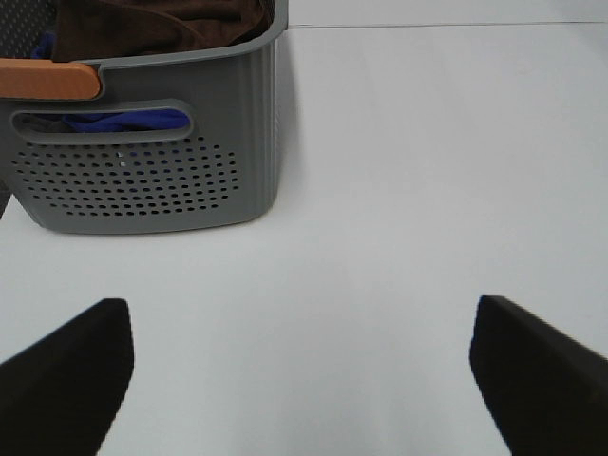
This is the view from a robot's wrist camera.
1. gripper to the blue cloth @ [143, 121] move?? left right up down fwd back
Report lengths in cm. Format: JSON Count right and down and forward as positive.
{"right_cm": -11.2, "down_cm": -0.9, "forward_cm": 24.5}
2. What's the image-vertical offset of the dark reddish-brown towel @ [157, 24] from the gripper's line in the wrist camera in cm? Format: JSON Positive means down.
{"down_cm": -7.6}
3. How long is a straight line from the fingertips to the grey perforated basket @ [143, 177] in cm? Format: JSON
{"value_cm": 29.2}
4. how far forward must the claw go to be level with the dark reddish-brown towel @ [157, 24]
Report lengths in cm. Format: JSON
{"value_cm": 38.0}
